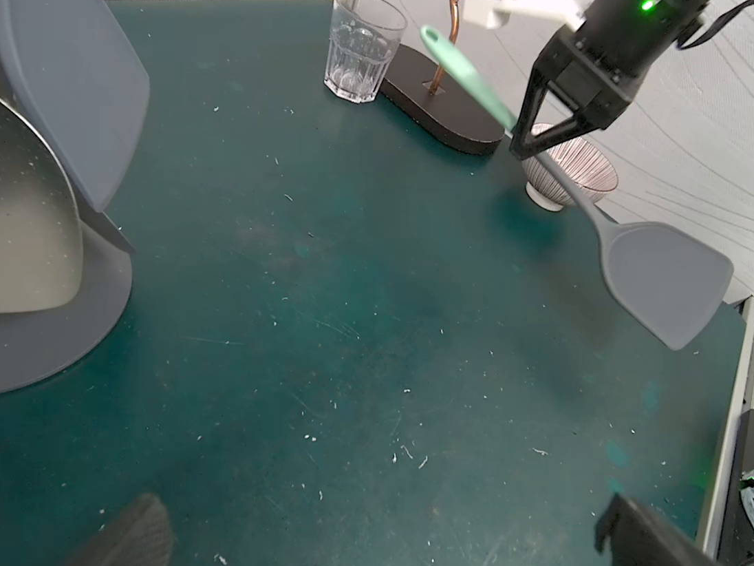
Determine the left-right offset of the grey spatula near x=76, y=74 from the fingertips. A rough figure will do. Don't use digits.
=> left thirteen centimetres
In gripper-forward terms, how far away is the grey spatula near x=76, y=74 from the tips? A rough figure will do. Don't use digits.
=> fifteen centimetres
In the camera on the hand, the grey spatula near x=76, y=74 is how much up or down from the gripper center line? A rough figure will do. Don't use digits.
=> up seven centimetres
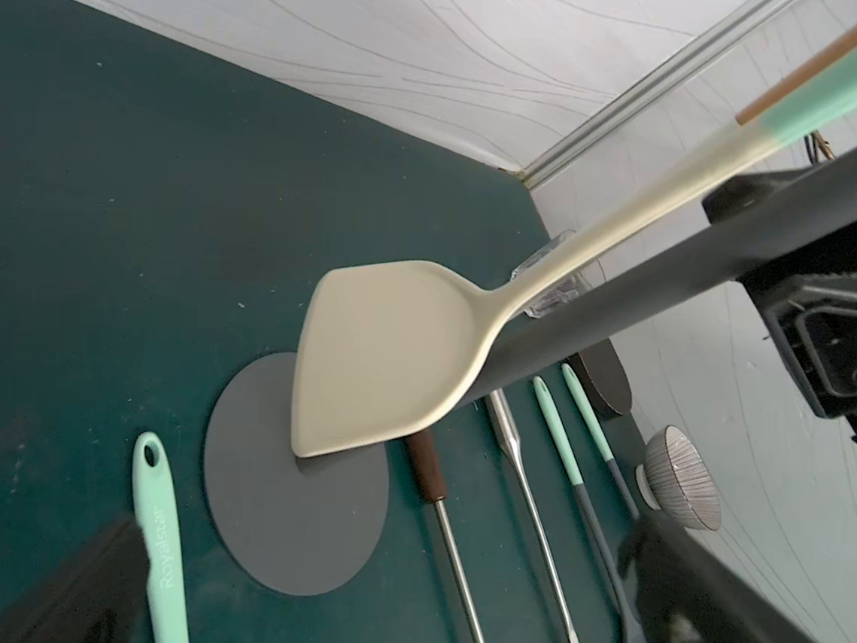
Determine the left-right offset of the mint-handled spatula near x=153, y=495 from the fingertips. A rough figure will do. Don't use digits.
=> left twelve centimetres
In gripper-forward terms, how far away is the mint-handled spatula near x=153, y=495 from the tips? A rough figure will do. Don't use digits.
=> eleven centimetres
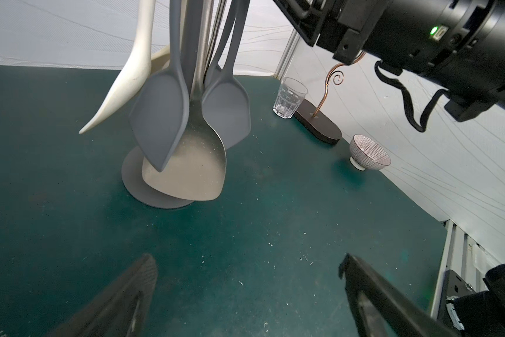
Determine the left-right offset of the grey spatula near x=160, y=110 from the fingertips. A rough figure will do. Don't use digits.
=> left ten centimetres
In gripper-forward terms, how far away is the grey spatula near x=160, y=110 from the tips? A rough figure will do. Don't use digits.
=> fourteen centimetres
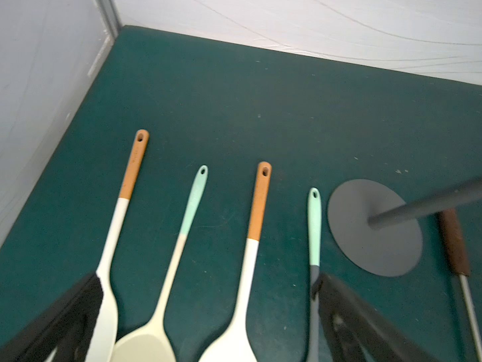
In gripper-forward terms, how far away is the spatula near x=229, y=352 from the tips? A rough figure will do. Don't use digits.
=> eight centimetres
